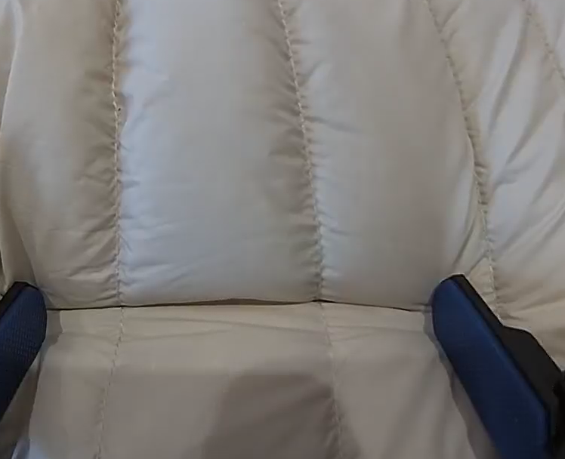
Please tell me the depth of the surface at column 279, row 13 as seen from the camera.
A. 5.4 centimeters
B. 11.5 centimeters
B
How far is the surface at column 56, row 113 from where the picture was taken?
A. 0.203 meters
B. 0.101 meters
B
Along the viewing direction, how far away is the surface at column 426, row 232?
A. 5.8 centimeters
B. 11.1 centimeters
B
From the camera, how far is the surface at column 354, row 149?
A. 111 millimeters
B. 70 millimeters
A
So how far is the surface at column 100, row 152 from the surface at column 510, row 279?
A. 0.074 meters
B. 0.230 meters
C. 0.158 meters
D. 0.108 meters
D
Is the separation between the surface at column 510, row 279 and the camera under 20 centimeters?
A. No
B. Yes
B
